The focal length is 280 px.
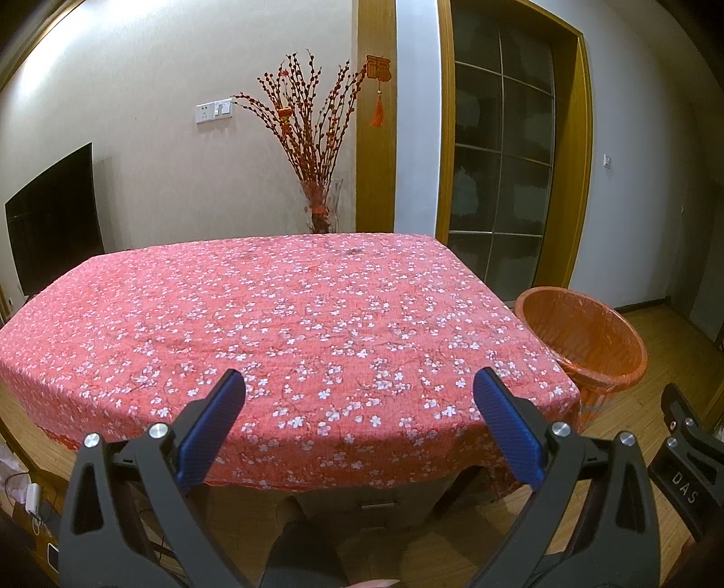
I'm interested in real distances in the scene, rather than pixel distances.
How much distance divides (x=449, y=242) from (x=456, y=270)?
113.2cm

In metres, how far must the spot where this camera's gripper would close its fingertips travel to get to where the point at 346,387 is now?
0.129

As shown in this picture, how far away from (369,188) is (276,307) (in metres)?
0.853

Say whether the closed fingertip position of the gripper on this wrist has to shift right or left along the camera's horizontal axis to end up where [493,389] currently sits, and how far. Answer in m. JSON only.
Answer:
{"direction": "right", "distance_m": 0.051}

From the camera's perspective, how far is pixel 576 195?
1.222m

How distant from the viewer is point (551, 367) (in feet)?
0.853

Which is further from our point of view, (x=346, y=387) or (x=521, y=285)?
(x=521, y=285)

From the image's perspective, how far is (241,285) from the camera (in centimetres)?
43.9

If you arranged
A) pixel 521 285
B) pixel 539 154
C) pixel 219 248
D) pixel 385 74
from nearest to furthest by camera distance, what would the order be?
pixel 385 74, pixel 219 248, pixel 539 154, pixel 521 285

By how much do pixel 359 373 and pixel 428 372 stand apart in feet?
0.231

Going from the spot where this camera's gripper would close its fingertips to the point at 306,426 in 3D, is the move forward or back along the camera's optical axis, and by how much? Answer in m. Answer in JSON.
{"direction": "forward", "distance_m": 0.076}

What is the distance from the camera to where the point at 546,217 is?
1540 mm

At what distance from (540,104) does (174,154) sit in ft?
6.791

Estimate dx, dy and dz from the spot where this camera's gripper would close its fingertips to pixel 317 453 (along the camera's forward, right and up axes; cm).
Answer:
(7.3, -3.5, -9.7)

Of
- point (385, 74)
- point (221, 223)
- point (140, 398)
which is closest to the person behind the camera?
point (140, 398)

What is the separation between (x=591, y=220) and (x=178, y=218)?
2.336 meters

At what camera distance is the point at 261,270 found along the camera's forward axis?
19.54 inches

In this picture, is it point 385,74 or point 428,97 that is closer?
point 385,74

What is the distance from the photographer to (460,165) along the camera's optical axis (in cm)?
135.1

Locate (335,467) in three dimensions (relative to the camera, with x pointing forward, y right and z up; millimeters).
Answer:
(212, -22, -151)

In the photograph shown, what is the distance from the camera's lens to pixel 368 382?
254 millimetres

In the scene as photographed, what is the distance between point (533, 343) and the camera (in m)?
0.304

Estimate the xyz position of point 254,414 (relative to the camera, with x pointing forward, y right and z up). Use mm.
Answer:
(211, -91, -103)

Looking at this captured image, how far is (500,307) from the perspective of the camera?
1.262 ft

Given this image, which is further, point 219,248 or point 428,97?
point 428,97

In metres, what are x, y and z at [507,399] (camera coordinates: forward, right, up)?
(0.084, 0.053, -0.037)

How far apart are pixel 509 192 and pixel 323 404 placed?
1.707 meters
